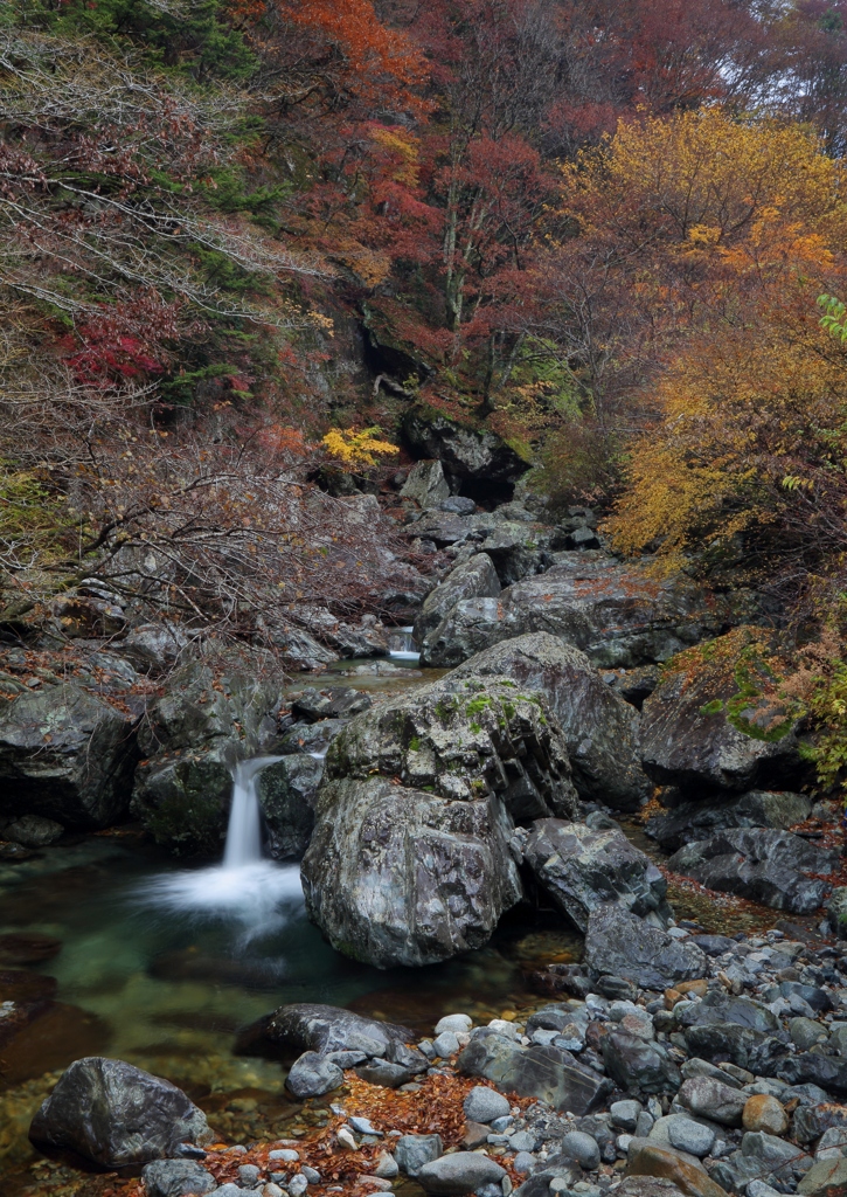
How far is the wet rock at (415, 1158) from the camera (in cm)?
383.6
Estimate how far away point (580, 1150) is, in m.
3.75
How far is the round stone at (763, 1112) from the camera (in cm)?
381.6
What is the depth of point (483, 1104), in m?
4.12
